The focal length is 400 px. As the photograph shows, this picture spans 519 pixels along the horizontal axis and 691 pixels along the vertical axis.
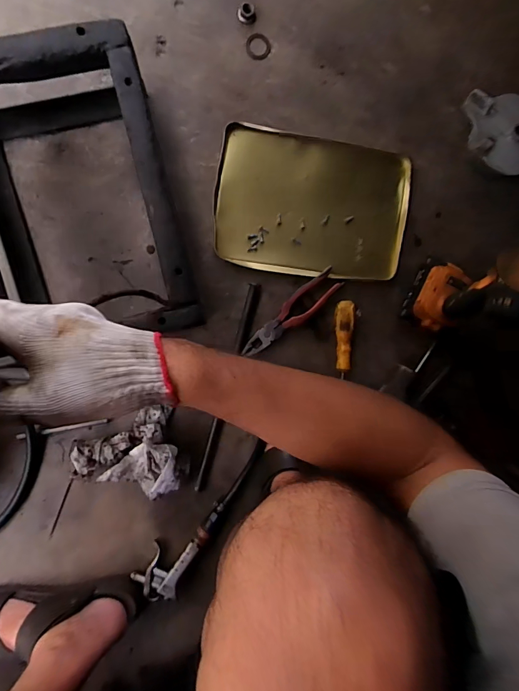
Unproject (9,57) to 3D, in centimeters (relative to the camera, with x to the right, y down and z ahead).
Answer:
(-27.9, -32.1, 44.1)

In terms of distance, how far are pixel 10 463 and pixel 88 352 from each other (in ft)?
1.599

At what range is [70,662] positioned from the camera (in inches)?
20.28

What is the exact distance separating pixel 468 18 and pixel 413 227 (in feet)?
1.211

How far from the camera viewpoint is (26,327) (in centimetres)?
24.2

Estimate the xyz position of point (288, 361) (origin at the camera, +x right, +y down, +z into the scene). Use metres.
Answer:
(0.049, 0.027, 0.665)

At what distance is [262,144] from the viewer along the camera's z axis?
63.0 cm

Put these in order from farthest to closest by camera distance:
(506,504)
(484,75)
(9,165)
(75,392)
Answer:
(484,75) → (9,165) → (506,504) → (75,392)

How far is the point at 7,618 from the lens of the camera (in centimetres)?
57.8

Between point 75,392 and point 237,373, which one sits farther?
point 237,373

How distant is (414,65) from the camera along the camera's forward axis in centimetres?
68.8

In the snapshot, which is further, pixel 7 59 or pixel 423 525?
pixel 7 59

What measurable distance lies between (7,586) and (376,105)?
3.202 feet

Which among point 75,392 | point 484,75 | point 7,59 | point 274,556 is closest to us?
point 274,556

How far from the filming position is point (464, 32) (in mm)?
688

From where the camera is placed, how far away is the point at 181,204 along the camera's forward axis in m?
0.627

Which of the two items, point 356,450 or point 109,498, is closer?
point 356,450

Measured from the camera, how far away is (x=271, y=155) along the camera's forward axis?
63.2 centimetres

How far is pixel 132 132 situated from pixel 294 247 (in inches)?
11.69

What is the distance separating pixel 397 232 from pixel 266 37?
0.377 metres

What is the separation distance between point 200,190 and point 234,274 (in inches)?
5.53

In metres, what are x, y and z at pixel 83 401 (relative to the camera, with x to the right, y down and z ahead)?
(-0.107, 0.034, 0.240)

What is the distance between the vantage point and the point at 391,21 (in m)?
0.665
